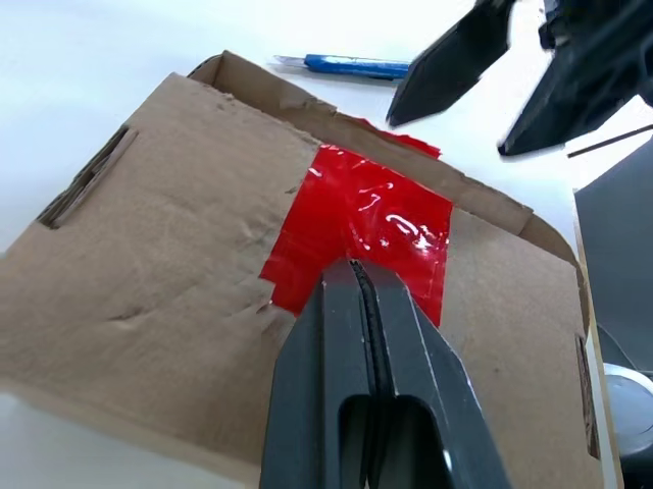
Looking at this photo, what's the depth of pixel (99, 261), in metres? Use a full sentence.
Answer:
From the lens, pixel (99, 261) is about 0.091 m away.
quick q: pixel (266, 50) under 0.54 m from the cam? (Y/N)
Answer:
Y
